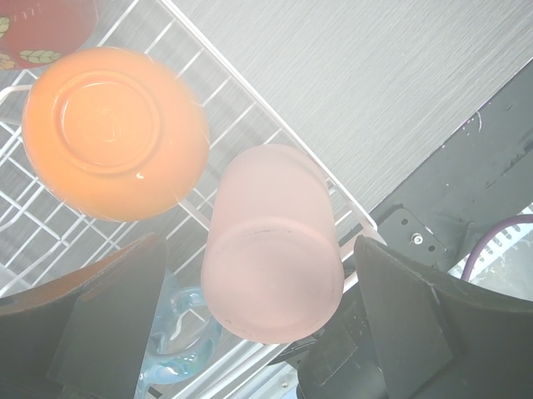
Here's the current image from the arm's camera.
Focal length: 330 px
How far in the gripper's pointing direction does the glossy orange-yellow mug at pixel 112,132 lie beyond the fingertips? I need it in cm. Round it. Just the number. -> 6
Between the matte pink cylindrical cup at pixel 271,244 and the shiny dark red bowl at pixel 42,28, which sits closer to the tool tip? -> matte pink cylindrical cup
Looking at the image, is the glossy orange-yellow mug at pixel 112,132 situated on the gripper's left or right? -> left
